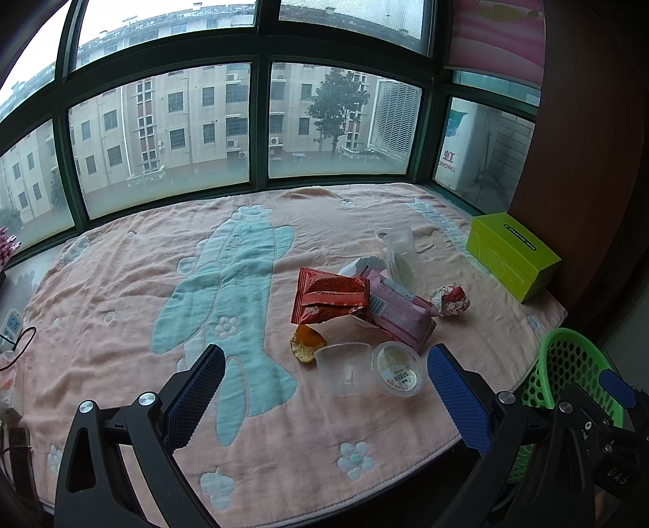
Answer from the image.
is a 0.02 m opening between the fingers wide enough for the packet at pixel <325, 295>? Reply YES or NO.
NO
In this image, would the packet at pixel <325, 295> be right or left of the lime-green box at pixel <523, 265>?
Left
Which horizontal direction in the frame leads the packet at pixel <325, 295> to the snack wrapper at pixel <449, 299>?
Right
